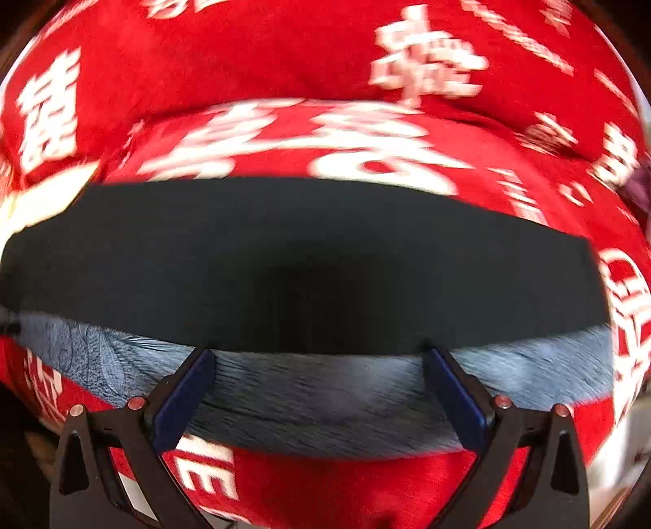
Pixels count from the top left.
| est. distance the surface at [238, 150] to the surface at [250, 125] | 7.7 centimetres. |
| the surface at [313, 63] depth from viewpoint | 28.4 centimetres. |
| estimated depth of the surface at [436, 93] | 30.6 centimetres. |
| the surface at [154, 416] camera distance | 5.7 centimetres. |
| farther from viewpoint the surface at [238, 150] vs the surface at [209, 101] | The surface at [209, 101]. |
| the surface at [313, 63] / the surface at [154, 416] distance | 44.0 centimetres. |
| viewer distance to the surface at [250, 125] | 30.3 centimetres. |
